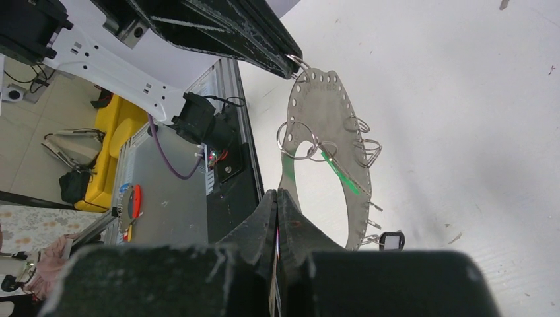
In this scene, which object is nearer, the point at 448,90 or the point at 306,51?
the point at 448,90

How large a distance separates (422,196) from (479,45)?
21.7 cm

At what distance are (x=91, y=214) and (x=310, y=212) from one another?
251.3cm

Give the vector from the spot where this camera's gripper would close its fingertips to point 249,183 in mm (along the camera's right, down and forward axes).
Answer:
(-58, 26, 391)

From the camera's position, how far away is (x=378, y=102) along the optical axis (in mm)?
436

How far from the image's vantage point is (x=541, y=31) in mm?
334

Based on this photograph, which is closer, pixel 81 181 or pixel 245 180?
pixel 245 180

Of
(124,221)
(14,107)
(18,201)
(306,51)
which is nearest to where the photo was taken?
(306,51)

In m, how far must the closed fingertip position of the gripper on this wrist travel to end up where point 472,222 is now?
0.264

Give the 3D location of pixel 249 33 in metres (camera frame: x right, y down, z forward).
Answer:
(-0.015, -0.061, 0.137)

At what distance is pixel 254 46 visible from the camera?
144 millimetres

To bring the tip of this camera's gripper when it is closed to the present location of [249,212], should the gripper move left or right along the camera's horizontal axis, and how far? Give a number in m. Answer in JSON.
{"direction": "left", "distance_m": 0.053}

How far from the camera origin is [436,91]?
384 millimetres

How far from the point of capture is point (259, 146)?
56.8 centimetres

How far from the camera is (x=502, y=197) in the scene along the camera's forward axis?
0.297 meters

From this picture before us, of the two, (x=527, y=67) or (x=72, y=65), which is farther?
(x=72, y=65)

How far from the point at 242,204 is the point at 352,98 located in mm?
272

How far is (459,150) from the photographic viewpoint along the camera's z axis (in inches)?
13.35

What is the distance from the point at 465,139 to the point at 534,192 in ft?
0.288

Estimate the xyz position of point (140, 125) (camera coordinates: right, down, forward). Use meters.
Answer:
(-1.215, -0.310, 2.460)

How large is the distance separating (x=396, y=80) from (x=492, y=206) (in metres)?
0.220

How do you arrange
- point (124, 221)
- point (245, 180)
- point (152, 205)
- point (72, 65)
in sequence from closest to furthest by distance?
point (72, 65)
point (245, 180)
point (152, 205)
point (124, 221)

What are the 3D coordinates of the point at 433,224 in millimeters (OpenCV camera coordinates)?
(177, 73, 327)

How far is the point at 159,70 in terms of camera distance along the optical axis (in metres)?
0.818

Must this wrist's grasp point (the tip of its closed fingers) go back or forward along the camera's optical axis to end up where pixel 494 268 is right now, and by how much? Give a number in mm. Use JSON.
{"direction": "forward", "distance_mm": 130}

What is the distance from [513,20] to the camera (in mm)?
358

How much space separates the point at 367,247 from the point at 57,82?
343.3 cm
